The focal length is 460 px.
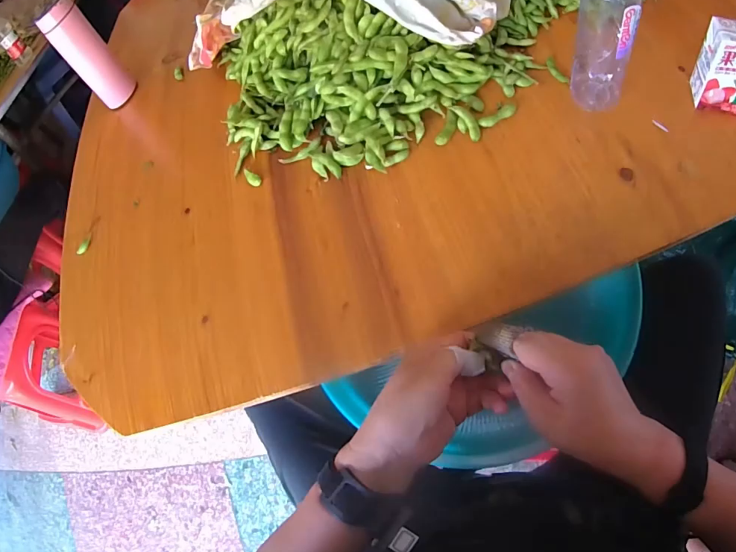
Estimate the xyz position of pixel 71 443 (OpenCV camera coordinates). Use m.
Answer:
(-1.108, 0.611, 1.334)

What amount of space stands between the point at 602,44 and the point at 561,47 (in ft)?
0.42

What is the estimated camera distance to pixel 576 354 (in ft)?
0.94

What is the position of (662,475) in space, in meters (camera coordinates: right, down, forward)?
(0.197, 0.148, 0.252)

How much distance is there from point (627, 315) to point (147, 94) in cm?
77.4

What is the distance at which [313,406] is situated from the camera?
52.7 cm

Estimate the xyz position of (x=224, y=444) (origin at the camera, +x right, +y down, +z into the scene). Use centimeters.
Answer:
(-42.5, 47.6, 120.9)

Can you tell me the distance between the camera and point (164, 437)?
4.217 feet

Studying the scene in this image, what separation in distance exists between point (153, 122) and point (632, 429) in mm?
691

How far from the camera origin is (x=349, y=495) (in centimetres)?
30.4

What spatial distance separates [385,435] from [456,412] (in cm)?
7.4

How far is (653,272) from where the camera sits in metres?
0.47

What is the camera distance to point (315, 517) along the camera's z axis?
1.025ft

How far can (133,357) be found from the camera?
0.47 meters

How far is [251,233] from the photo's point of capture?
475 millimetres

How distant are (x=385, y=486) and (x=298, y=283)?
209mm

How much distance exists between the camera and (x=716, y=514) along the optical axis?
23.0 cm
